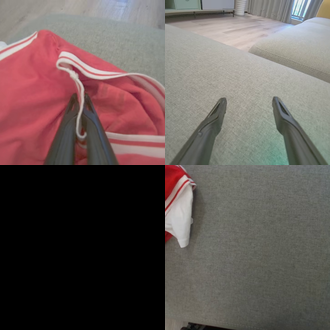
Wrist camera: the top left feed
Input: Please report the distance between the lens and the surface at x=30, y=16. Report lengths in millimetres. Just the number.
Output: 809
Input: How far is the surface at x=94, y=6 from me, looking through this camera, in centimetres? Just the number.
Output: 85.3
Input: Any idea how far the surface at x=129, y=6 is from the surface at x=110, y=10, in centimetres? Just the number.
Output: 15.8
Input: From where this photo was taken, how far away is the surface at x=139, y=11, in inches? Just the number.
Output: 32.9
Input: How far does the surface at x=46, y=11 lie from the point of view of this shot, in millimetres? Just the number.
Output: 832
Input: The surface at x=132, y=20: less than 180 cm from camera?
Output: Yes
